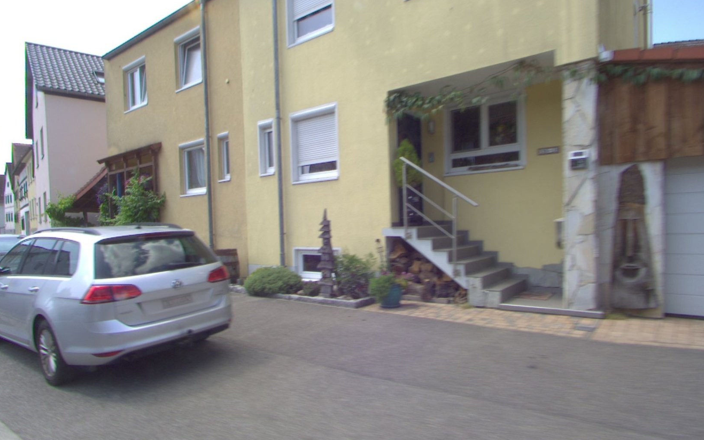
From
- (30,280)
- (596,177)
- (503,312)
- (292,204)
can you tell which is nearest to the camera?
(30,280)

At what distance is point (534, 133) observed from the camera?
7.40 metres

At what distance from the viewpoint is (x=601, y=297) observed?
5.90 meters

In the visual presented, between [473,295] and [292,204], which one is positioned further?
[292,204]

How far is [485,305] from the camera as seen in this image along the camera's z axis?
643 centimetres

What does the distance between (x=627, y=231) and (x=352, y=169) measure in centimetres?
435

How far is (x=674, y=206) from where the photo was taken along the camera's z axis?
565cm

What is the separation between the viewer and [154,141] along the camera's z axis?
12.2 metres

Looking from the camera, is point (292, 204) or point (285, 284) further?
point (292, 204)

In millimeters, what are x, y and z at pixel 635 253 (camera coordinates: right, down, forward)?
(3668, 426, 5638)

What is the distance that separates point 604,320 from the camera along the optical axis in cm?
557

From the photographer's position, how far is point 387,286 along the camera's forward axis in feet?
21.5

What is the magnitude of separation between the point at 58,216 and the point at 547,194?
57.5ft

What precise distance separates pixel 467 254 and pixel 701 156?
11.0 feet

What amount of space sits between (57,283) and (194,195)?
7.39 m

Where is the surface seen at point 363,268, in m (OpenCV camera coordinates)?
(0.20, 0.84, 7.54)

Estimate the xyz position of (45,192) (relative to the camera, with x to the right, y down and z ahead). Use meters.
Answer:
(-14.46, -1.27, 19.35)

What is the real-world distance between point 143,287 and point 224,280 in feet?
3.09

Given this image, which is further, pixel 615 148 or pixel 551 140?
pixel 551 140

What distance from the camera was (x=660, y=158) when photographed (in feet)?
18.0

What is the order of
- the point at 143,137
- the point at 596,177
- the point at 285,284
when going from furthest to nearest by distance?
the point at 143,137 → the point at 285,284 → the point at 596,177

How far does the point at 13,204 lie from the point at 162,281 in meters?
68.8

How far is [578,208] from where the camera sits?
19.0 ft
